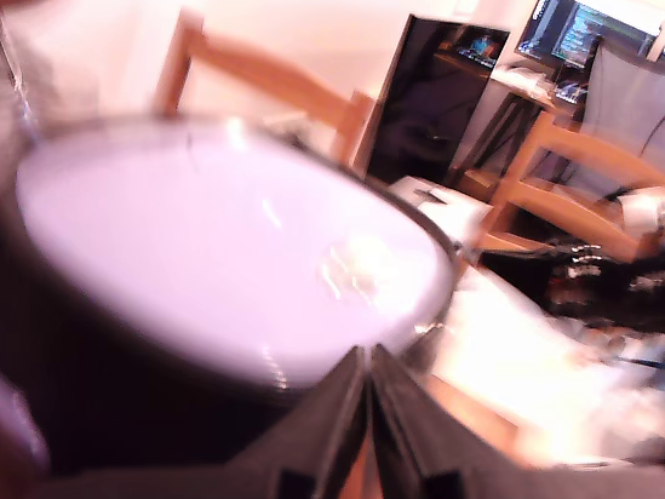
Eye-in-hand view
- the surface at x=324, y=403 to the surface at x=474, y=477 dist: 0.047 meters
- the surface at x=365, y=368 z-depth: 0.118 meters
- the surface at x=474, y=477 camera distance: 0.056 meters
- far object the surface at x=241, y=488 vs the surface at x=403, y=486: the surface at x=403, y=486
